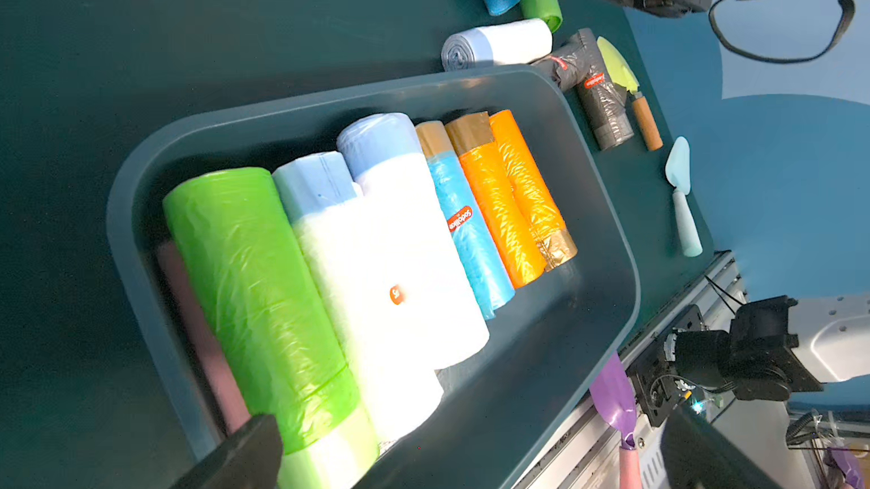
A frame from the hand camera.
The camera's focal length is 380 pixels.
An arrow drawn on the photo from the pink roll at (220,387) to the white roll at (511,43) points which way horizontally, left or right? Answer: Right.
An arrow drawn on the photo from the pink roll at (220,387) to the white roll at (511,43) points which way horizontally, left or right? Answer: Right.
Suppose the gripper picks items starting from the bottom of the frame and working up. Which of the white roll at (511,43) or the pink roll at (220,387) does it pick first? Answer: The pink roll.
